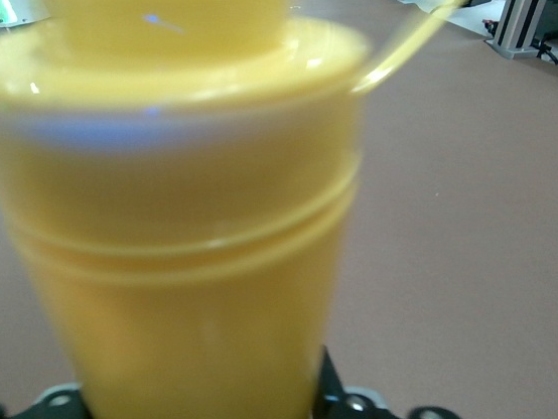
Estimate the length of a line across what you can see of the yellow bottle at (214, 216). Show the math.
Actual size ≈ 26.5 cm
Opposite edges: (5, 216), (343, 216)
Size in the image = 343 - 5 = 338 px
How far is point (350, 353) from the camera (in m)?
0.20
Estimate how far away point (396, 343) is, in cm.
19.9
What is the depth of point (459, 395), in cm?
17.6
